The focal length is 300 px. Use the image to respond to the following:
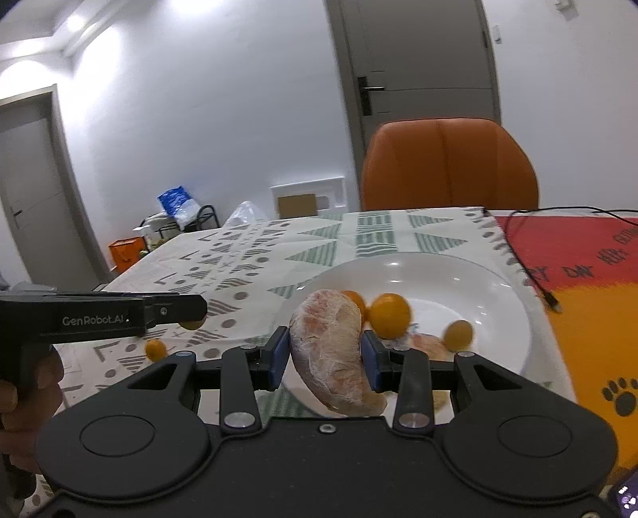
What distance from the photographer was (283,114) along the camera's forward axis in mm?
1603

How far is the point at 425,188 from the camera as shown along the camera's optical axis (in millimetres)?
728

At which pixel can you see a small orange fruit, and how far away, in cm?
(156, 349), 26.6 cm

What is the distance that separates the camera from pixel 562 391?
0.150 metres

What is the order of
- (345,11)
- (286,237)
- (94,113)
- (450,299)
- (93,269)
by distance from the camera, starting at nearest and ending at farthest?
(450,299)
(286,237)
(345,11)
(94,113)
(93,269)

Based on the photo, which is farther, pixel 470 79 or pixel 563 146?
pixel 470 79

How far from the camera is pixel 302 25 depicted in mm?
1308

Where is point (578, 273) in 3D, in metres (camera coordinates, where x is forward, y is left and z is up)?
(0.278, -0.319, -0.013)

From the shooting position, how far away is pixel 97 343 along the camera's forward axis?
0.308 m

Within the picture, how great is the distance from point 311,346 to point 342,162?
66.46 inches

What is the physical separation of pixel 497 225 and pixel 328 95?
145.2 centimetres

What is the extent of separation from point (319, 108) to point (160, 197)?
47.13 inches

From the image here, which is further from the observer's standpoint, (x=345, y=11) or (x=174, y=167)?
(x=174, y=167)

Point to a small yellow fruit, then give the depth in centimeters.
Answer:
(459, 335), 21.1 centimeters

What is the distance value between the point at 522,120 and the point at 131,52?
2638 millimetres

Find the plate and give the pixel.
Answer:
[499,303]

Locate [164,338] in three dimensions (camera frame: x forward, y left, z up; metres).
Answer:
(0.307, 0.193, -0.089)

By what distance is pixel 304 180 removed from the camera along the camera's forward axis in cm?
177.7

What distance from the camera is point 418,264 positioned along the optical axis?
0.977 ft

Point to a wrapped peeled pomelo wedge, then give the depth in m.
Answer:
(329, 347), 0.116 m

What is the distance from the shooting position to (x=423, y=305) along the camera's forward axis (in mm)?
278
